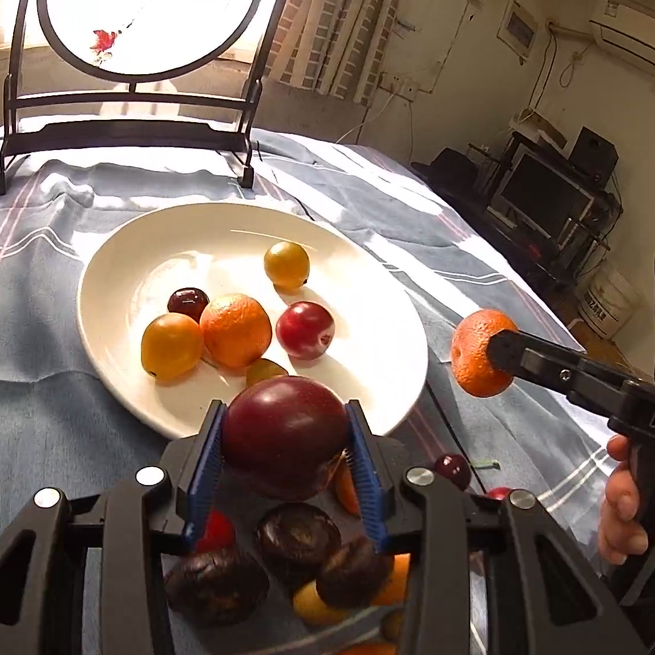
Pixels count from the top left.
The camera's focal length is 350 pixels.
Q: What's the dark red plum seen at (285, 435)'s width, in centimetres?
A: 3.7 centimetres
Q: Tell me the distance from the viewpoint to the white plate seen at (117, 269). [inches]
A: 9.3 inches
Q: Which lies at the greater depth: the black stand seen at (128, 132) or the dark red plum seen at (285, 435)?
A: the black stand
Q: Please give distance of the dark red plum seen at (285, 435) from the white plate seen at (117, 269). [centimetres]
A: 20.2 centimetres
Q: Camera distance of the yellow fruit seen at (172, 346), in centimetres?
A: 18.8 centimetres
